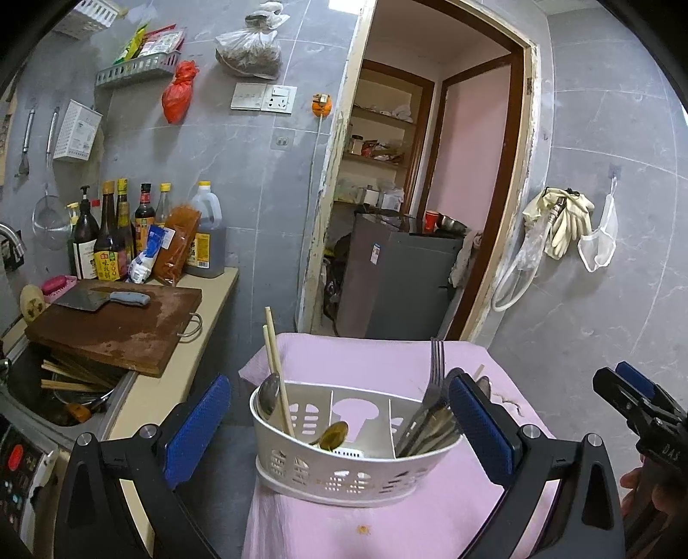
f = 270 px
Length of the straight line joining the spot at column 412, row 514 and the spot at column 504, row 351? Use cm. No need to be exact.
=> It's about 98 cm.
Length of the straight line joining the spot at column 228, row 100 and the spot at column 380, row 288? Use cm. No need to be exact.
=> It's about 102 cm.
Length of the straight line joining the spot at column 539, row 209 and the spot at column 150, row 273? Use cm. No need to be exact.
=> It's about 125 cm.
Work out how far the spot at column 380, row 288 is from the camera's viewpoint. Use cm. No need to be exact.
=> Roughly 127 cm from the viewpoint.
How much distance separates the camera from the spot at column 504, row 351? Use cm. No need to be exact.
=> Maybe 97 cm.
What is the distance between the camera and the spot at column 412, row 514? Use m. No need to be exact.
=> About 0.22 m from the camera.
